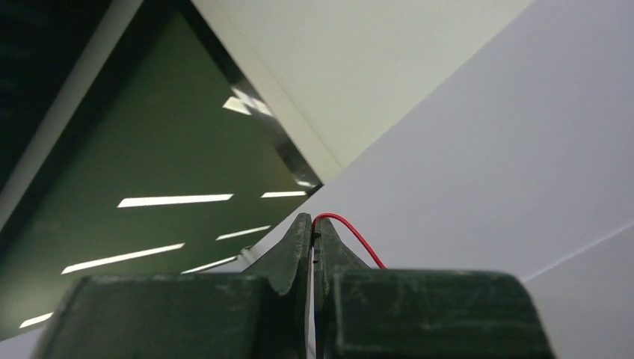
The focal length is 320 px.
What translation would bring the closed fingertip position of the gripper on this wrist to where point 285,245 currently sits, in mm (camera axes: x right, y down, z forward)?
(-7, 3, -45)

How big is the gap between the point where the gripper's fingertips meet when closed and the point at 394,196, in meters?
0.510

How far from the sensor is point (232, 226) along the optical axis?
0.960m

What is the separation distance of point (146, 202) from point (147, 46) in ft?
1.723

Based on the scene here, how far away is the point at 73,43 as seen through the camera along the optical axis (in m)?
1.134

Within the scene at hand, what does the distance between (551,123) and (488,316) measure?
61.6 centimetres

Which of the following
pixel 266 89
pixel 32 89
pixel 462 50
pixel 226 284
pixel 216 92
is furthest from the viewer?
pixel 32 89

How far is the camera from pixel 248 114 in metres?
0.887

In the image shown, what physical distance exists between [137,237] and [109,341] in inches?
50.86

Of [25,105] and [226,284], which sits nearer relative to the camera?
[226,284]

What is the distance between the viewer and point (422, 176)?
24.05 inches

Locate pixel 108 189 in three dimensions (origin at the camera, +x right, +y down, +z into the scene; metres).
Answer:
(-0.781, 0.030, 1.199)

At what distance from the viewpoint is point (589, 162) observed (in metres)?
0.495

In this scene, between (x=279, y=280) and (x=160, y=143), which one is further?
(x=160, y=143)

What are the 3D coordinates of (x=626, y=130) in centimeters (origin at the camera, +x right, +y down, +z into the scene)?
(46.1, -7.6, 47.5)

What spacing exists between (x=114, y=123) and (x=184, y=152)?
0.366 metres

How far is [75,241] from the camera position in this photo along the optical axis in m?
1.302

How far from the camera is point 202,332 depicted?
0.102 feet

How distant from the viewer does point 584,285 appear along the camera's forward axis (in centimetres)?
49.8

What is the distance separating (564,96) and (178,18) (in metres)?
1.034

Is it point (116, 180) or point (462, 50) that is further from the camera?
point (116, 180)

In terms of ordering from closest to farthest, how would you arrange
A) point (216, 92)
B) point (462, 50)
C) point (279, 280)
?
point (279, 280) → point (462, 50) → point (216, 92)

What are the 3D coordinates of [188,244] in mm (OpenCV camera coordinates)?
(-417, 205, 1043)

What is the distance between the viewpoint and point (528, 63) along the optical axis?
531 mm

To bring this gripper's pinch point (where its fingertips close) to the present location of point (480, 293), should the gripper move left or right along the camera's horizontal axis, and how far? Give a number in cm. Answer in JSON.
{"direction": "right", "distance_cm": 1.9}

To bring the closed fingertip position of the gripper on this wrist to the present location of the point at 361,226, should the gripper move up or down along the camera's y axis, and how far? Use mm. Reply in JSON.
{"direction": "down", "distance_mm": 76}

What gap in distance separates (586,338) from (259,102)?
81.1 cm
